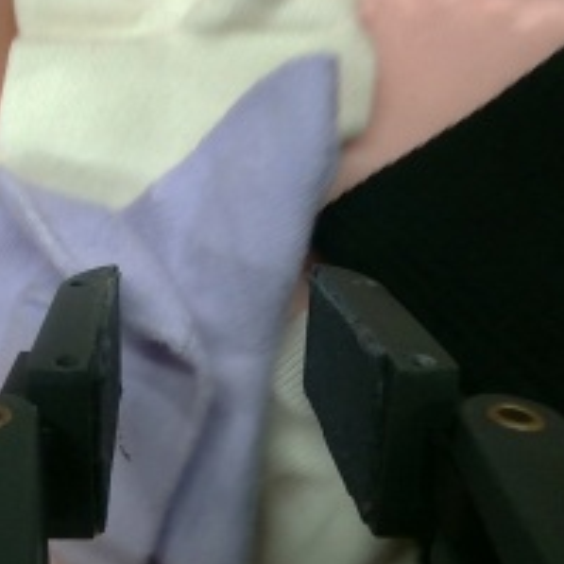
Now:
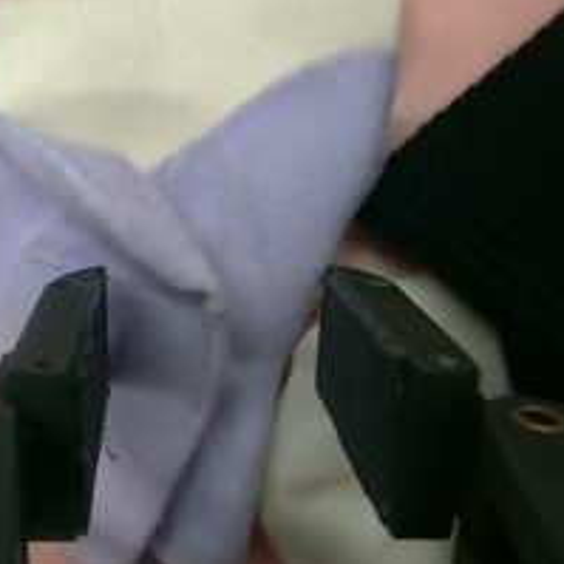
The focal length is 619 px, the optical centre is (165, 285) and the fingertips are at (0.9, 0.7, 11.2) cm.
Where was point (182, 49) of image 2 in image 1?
[183, 98]
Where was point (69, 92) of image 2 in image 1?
[79, 127]
